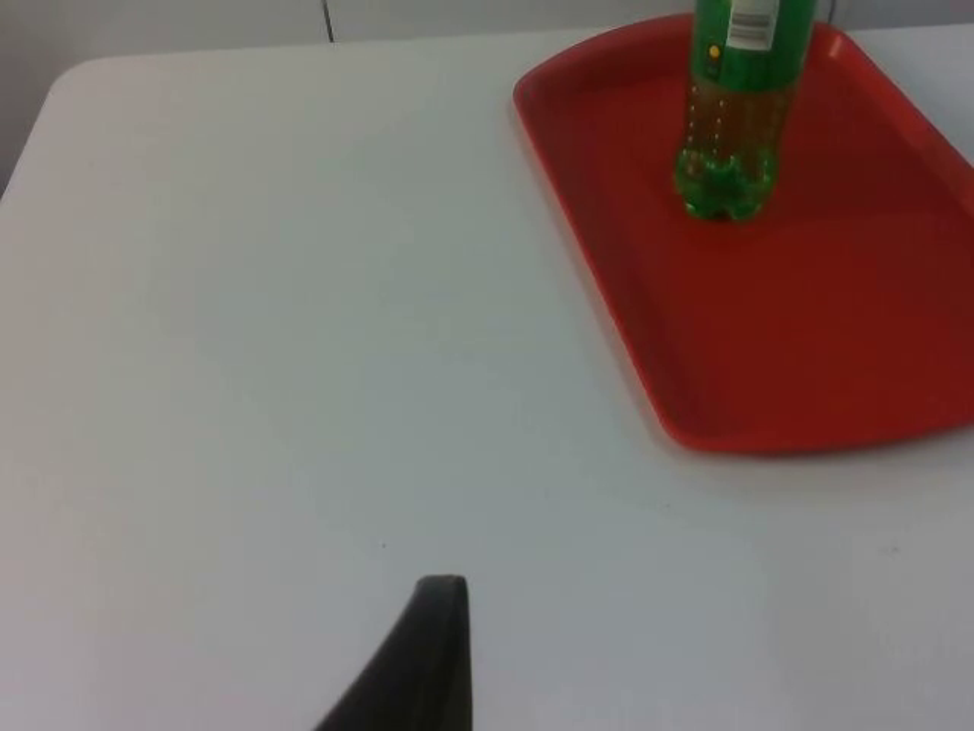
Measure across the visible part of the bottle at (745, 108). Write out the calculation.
Real size ≈ 5.6 cm
Opposite edges: (687, 101), (787, 113)
Size in pixels = √((787 − 687)² + (113 − 101)²) = 101 px
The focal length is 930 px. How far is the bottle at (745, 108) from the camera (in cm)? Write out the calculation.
Depth = focal length × real size / size in pixels = 930 × 5.6 / 101 = 51.6 cm
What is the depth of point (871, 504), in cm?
45.2
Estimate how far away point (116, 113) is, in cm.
68.8
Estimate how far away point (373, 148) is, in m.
0.650
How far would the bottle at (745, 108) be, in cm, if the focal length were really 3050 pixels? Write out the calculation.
Depth = focal length × real size / size in pixels = 3050 × 5.6 / 101 = 169.1 cm
